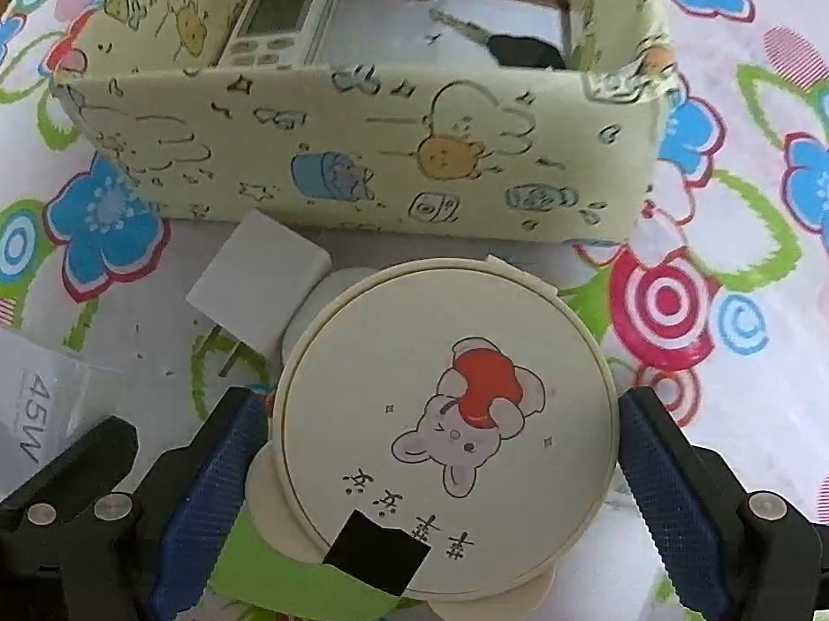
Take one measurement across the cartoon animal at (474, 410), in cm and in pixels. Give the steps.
Real size ≈ 2.6 cm
Edge pixels: (439, 463), (510, 359)
Apparent size = sqrt((510 - 439)^2 + (463 - 359)^2) = 126 px
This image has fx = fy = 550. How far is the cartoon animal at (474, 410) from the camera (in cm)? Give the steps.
Distance = focal length * real size / apparent size = 550 * 2.6 / 126 = 11.3 cm
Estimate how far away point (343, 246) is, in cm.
22.5
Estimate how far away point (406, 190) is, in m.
0.184
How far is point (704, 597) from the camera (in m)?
0.064
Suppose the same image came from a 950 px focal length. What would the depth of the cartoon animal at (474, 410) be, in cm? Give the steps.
Distance = focal length * real size / apparent size = 950 * 2.6 / 126 = 19.6 cm
